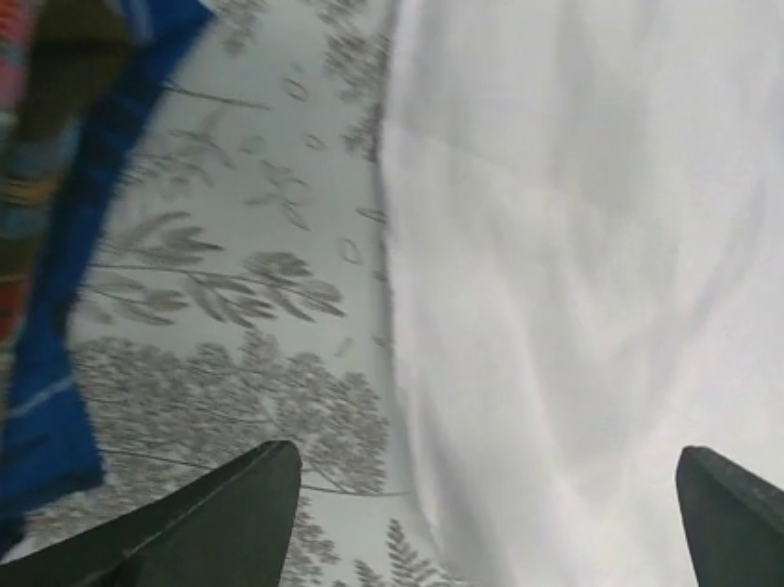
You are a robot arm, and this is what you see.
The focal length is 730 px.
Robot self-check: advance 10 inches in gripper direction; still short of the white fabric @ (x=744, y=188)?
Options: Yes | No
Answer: No
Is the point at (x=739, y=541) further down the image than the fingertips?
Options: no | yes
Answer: yes
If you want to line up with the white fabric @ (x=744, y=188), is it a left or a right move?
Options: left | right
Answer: right
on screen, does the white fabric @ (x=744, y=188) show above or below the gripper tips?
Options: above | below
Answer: above
